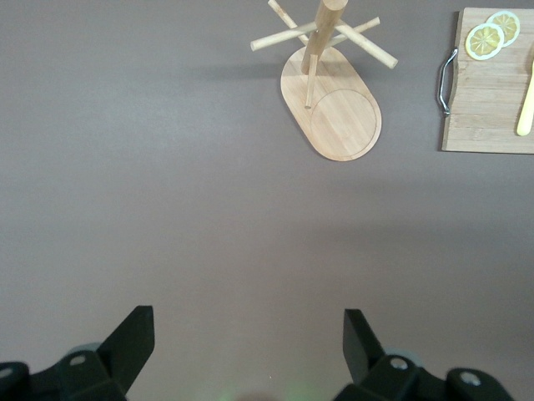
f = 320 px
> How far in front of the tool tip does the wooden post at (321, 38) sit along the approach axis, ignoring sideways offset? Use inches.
Approximately 9.1 inches
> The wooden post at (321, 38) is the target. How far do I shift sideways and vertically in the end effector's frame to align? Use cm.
Right 7.0 centimetres and up 23.6 centimetres
